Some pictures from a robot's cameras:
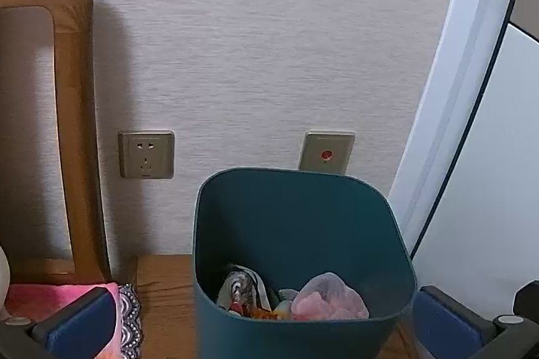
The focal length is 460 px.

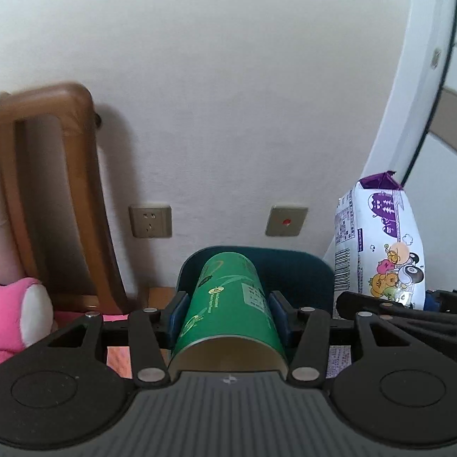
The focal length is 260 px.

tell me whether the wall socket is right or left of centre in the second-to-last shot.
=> left
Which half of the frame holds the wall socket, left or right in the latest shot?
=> left
